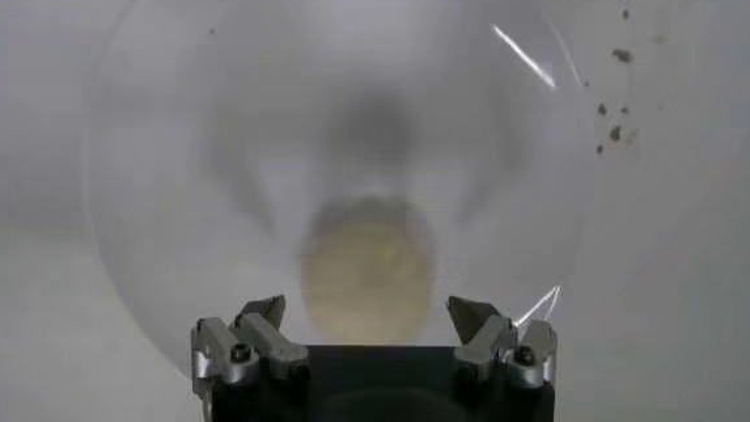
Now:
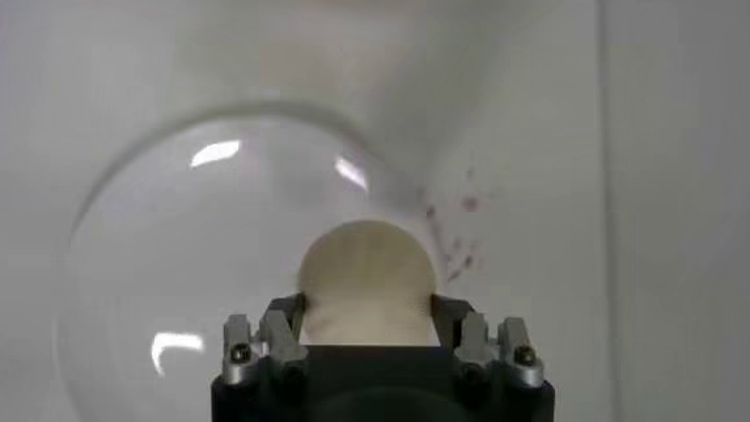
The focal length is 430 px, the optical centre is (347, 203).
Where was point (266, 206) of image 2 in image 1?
[357, 39]
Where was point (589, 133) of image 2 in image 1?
out of view
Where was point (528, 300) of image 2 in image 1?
[695, 186]
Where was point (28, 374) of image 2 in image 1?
[52, 248]
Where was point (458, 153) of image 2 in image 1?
out of view
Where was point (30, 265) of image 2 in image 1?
[47, 106]
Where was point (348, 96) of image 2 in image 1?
out of view
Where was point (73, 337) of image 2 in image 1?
[107, 203]
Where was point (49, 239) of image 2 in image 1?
[69, 72]
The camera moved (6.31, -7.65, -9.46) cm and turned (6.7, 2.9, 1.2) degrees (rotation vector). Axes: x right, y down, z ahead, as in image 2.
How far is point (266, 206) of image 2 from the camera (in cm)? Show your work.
Match in image 1: (357, 39)
Lens distortion: small
With the camera's turn undone = (357, 39) rotated by (-6.7, -2.9, -1.2) degrees = (332, 94)
Disparity in y = 94 - 206 = -112 px
Pixels from centre = 94 - 203 = -109 px
Depth = (focal length * move down - pixels from centre * move ahead) / disparity = (430 * (-7.65) - (-109) * (-9.46)) / (-112) = (-3289.5 - 1031.14) / (-112) = -4320.64 / (-112) = 38.6 cm
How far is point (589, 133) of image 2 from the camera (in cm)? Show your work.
Match in image 1: out of view, so can't triangulate
Depth by eye: about 44.6 cm
